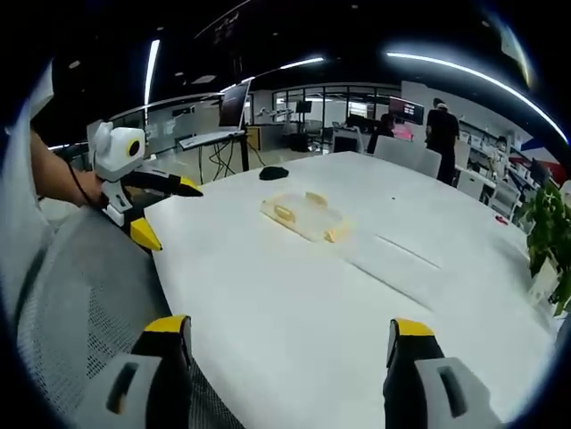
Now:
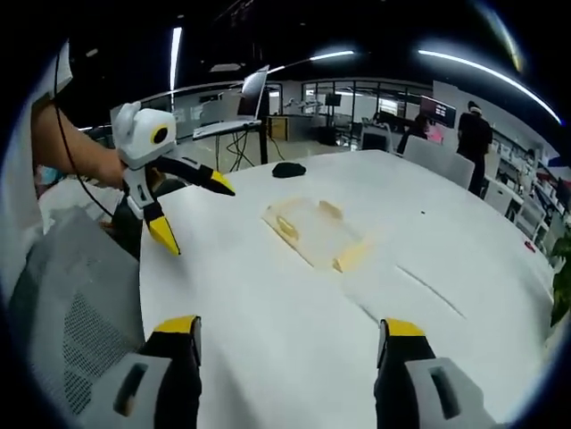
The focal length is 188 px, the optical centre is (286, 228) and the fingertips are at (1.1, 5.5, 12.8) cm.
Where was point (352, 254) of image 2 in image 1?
[339, 229]
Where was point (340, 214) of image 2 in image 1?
[325, 201]
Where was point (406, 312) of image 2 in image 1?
[392, 270]
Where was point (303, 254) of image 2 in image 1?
[300, 232]
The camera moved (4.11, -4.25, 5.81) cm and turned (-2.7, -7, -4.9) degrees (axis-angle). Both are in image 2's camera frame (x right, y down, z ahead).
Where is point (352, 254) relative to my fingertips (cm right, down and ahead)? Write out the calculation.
Match in image 1: (339, 229)
Lens distortion: small
With the camera's turn undone = (339, 229) rotated by (2.7, 7, 4.9) degrees = (365, 226)
Parallax in y = 226 - 254 = -28 px
Pixels from centre = 226 - 228 = -2 px
Depth = (focal length * move down - pixels from centre * move ahead) / parallax = (188 * (-4.25) - (-2) * 5.81) / (-28) = (-799 - (-11.62)) / (-28) = -787.38 / (-28) = 28.1 cm
Right of the camera: about 10.3 cm
Down from the camera: about 4.1 cm
Offset = (right, down, depth) - fingertips = (10.3, 4.1, 28.1) - (1.1, 5.5, 12.8) = (9.2, -1.4, 15.3) cm
If I closed now, would that point be between the fingertips? no
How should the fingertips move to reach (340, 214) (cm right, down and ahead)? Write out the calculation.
Match in image 1: (325, 201)
Lens distortion: small
With the camera's turn undone = (325, 201) rotated by (2.7, 7, 4.9) degrees = (353, 195)
Parallax in y = 195 - 214 = -19 px
Pixels from centre = 195 - 228 = -33 px
Depth = (focal length * move down - pixels from centre * move ahead) / parallax = (188 * (-4.25) - (-33) * 5.81) / (-19) = (-799 - (-191.73)) / (-19) = -607.27 / (-19) = 32.0 cm
Right of the camera: about 9.4 cm
Down from the camera: about -2.5 cm
Offset = (right, down, depth) - fingertips = (9.4, -2.5, 32.0) - (1.1, 5.5, 12.8) = (8.3, -8.0, 19.2) cm
If I closed now, would that point be between the fingertips? no
